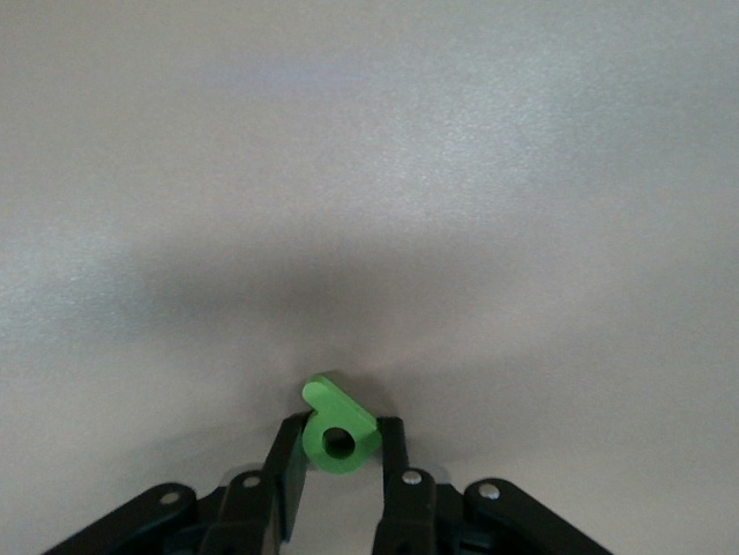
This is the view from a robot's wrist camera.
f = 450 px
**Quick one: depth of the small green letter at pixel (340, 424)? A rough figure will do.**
6 in

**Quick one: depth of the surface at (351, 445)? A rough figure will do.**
6 in

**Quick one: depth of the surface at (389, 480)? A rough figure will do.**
5 in

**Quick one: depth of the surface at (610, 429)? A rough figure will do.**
6 in

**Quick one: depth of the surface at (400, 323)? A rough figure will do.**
6 in

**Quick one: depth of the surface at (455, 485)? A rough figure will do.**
6 in

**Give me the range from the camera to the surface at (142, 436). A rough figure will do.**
6 in

